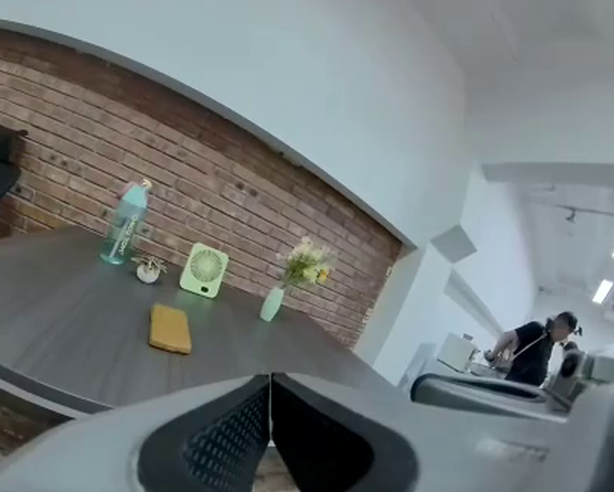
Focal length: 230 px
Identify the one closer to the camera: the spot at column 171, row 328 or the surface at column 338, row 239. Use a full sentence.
Between the spot at column 171, row 328 and the surface at column 338, row 239, the one that comes first in depth is the spot at column 171, row 328.

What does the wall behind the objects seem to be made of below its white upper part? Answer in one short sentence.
It seems to be made of reddish-brown bricks.

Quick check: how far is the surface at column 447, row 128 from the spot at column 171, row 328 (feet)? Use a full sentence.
The spot at column 171, row 328 lies at a distance from the surface at column 447, row 128 of about 6.6 ft.

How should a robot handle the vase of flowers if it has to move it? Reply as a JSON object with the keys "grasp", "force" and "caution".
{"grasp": "around the body of the vase, below the flowers", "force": "gentle", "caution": "keep it upright and avoid crushing the flowers"}

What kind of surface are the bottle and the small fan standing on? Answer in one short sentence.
They are standing on a dark, greyish tabletop.

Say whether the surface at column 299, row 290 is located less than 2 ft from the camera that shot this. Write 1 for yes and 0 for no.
0

